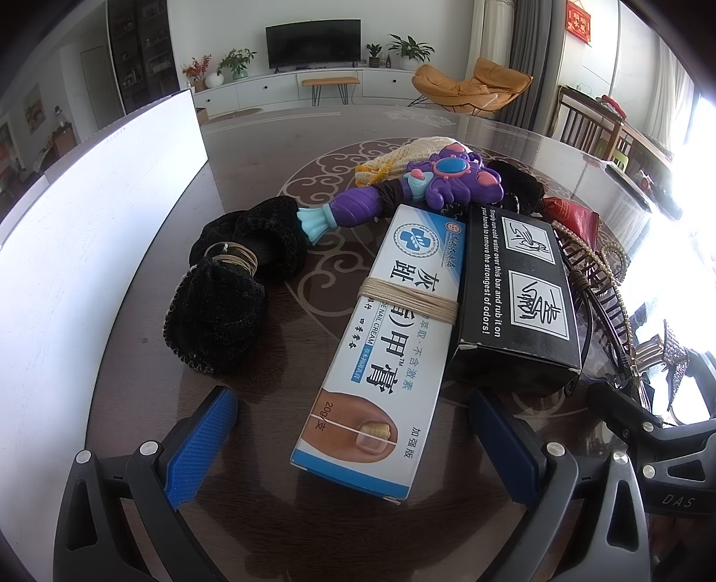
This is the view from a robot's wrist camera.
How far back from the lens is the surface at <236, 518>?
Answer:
8.2 cm or so.
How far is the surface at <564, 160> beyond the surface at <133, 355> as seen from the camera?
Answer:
Just about 20.7 cm.
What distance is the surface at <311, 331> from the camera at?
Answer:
The camera is 13.4 cm from the surface at <311, 331>.
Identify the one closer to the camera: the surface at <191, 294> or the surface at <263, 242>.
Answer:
The surface at <191, 294> is closer.
